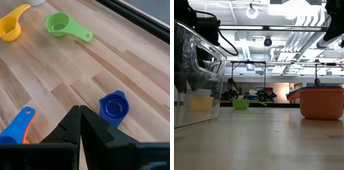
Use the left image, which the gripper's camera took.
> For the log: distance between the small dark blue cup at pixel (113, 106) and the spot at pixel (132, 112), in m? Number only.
0.041
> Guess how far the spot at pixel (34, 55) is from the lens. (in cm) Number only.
41.4
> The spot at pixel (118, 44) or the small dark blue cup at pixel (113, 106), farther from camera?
spot at pixel (118, 44)
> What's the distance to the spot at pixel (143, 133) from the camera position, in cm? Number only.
31.1
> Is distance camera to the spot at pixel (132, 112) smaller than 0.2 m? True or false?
false
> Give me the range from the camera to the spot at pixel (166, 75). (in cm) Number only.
35.0
